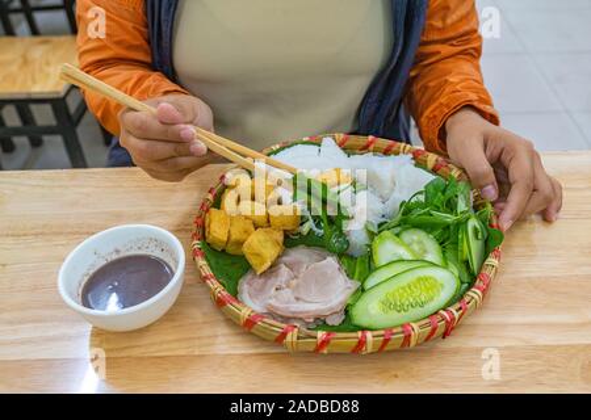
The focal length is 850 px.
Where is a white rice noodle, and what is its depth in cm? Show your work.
Position in the image: (368, 175)
Edges: (284, 150), (405, 200)
Apparent size = sqrt((405 - 284)^2 + (200 - 150)^2) = 131 px
Actual size ≈ 13.1 cm
Distance = focal length * actual size / apparent size = 850 * 13.1 / 131 = 85.0 cm
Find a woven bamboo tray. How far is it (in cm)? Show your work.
Position in the image: (350, 339)
Edges: (213, 297), (499, 255)
Apparent size = sqrt((499 - 213)^2 + (297 - 255)^2) = 289 px
Actual size ≈ 24.0 cm
Distance = focal length * actual size / apparent size = 850 * 24.0 / 289 = 70.6 cm
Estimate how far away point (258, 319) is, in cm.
70.9
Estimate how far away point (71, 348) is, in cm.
73.9
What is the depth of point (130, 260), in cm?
76.4
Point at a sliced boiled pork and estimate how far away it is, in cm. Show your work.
Position in the image: (300, 288)
Edges: (239, 289), (357, 286)
Apparent size = sqrt((357 - 239)^2 + (289 - 286)^2) = 118 px
Actual size ≈ 10.5 cm
Distance = focal length * actual size / apparent size = 850 * 10.5 / 118 = 75.6 cm
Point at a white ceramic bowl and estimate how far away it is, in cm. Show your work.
Position in the image: (110, 252)
Edges: (59, 293), (184, 253)
Apparent size = sqrt((184 - 59)^2 + (293 - 253)^2) = 131 px
Actual size ≈ 11.6 cm
Distance = focal length * actual size / apparent size = 850 * 11.6 / 131 = 75.3 cm
